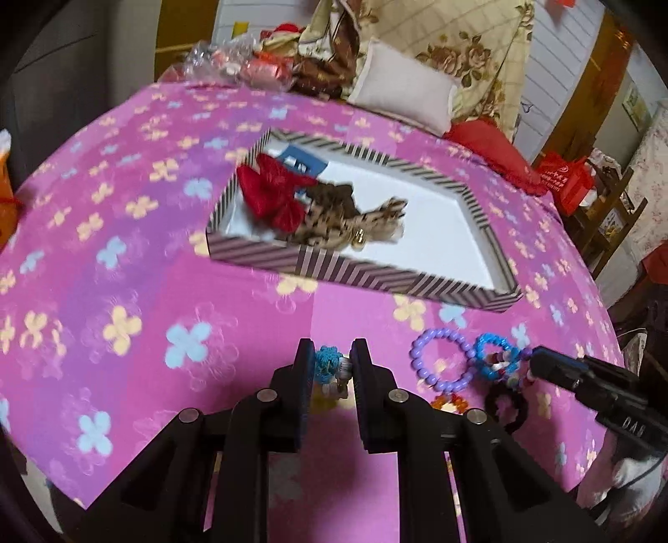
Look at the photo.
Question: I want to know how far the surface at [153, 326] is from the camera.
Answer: Around 161mm

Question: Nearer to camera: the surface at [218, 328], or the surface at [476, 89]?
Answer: The surface at [218, 328]

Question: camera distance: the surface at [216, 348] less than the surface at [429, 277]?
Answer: Yep

